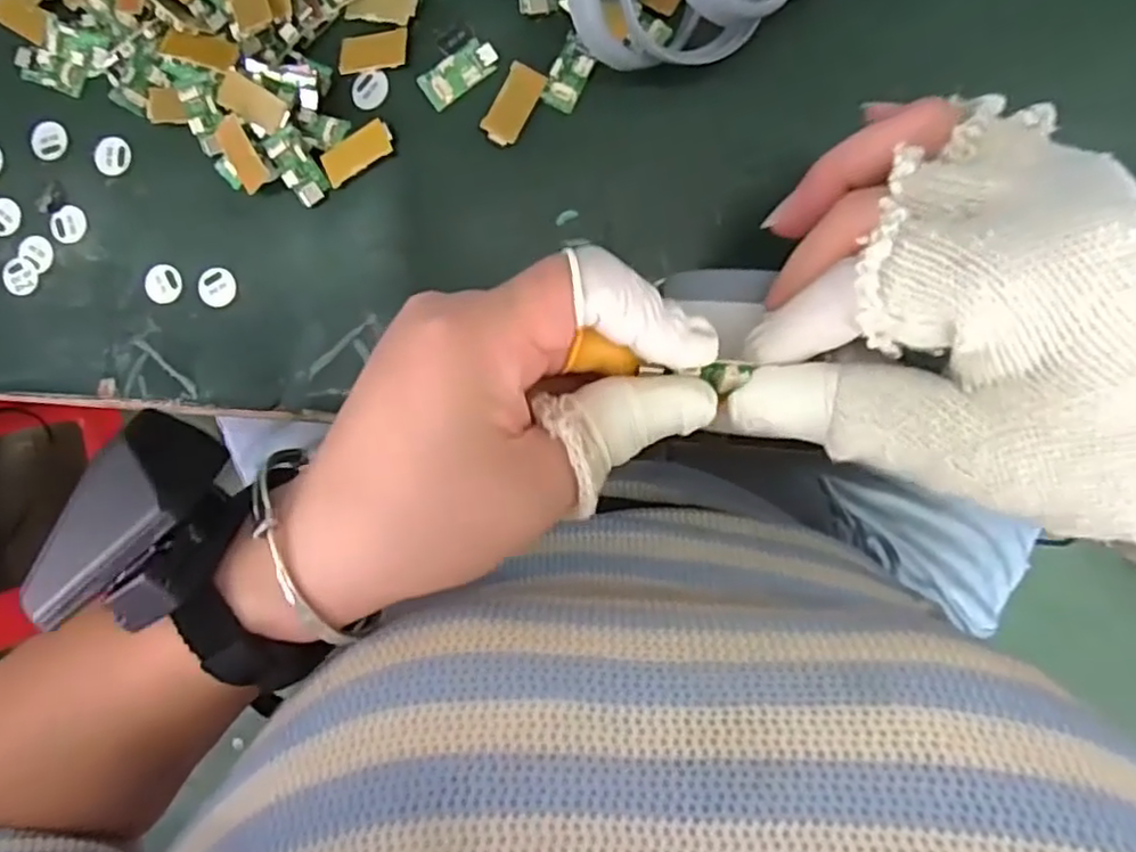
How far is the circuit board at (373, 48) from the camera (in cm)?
31.0
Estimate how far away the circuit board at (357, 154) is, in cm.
31.1
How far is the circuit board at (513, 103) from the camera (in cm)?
30.5
